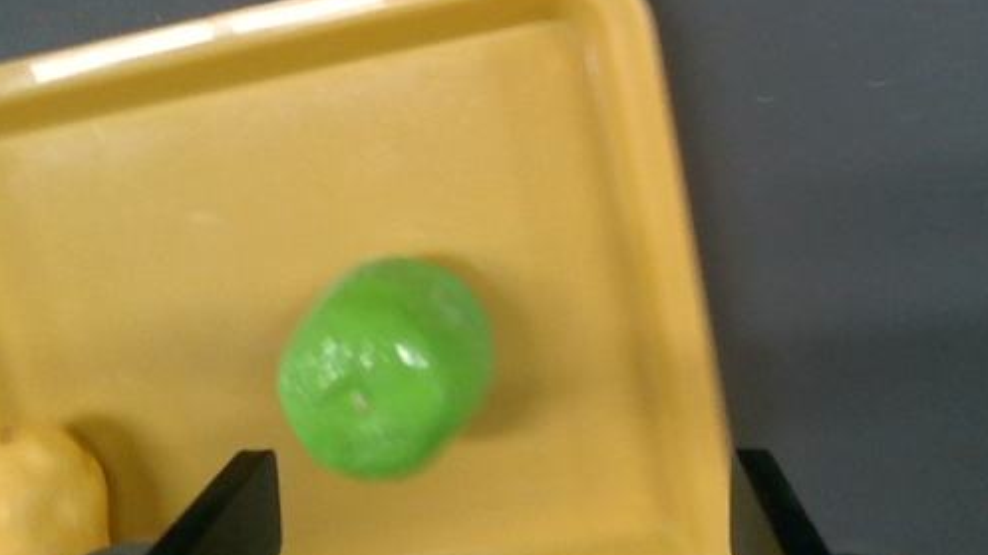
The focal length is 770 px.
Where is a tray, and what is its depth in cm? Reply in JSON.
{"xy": [672, 223], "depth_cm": 27.2}
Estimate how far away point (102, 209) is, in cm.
31.4
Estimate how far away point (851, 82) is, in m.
0.286
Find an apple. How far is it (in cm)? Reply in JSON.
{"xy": [386, 367], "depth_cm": 24.2}
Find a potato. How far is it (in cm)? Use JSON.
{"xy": [8, 512], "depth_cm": 29.4}
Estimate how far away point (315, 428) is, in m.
0.245
